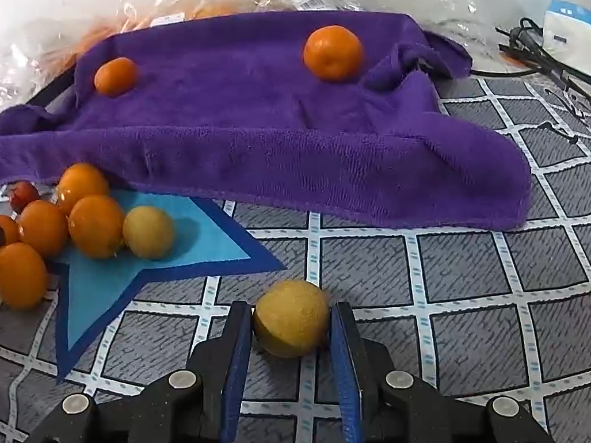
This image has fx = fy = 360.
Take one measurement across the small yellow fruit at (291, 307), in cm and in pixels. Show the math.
Actual size ≈ 2.6 cm
Edges: (291, 279), (291, 357)
Size in the image = 357 - 279 = 78 px
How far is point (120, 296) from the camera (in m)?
0.15
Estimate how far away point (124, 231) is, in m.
0.15
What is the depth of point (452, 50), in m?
0.25
